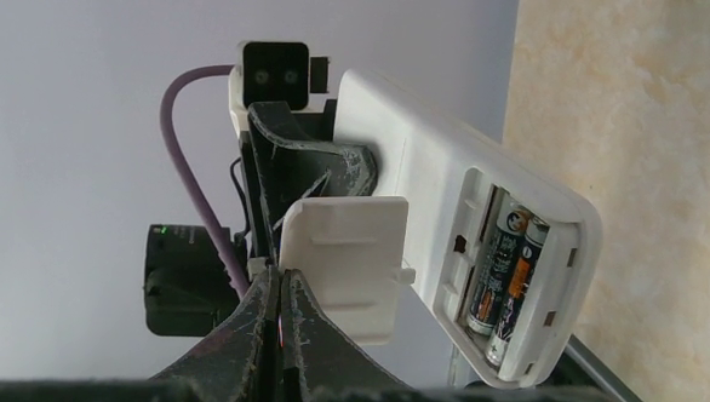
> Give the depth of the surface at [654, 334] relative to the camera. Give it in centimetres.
44.9 centimetres
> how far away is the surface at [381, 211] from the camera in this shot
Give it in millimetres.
144 millimetres
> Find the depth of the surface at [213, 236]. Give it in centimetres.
32.0 centimetres
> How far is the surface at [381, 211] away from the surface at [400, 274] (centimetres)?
2.2 centimetres
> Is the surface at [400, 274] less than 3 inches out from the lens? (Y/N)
N
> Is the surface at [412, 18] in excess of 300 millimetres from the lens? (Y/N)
Y
